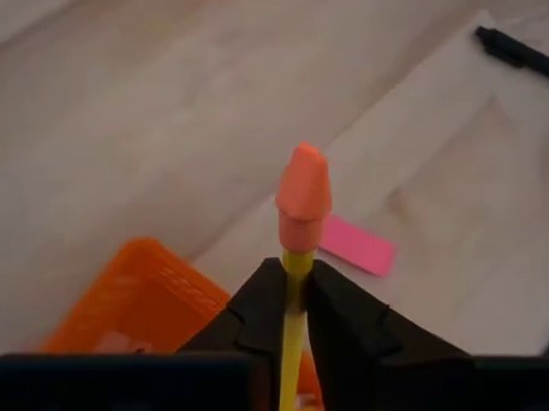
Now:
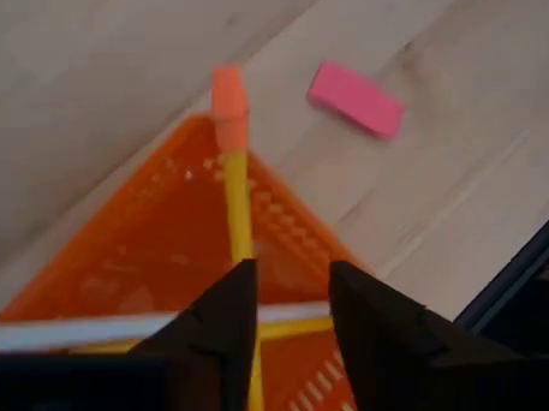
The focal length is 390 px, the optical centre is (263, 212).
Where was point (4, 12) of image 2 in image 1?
[46, 185]
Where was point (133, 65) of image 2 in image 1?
[153, 223]
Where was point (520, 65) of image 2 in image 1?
[498, 201]
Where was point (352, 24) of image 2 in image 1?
[345, 177]
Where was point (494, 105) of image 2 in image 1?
[478, 237]
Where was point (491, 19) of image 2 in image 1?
[468, 165]
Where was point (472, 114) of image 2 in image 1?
[459, 247]
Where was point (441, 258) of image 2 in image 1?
hidden
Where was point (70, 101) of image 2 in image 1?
[95, 256]
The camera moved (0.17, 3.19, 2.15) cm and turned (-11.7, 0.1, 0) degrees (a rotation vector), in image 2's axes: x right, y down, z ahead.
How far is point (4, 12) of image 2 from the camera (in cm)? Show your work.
In image 1: (46, 185)
Lens distortion: small
Without the rotation = (46, 185) rotated by (11.7, -0.1, 0) degrees = (37, 103)
Disparity in y = 103 − 12 = 91 px
Pixels from centre = 103 − 212 = -109 px
Depth = (focal length × move down − pixels from centre × move ahead) / disparity = (390 × 3.19 − (-109) × 2.15) / 91 = (1244.1 − (-234.35)) / 91 = 1478.45 / 91 = 16.2 cm
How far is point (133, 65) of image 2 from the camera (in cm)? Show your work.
In image 1: (153, 223)
Lens distortion: small
Without the rotation = (153, 223) rotated by (11.7, -0.1, 0) degrees = (151, 143)
Disparity in y = 143 − 65 = 78 px
Pixels from centre = 143 − 212 = -69 px
Depth = (focal length × move down − pixels from centre × move ahead) / disparity = (390 × 3.19 − (-69) × 2.15) / 78 = (1244.1 − (-148.35)) / 78 = 1392.45 / 78 = 17.9 cm
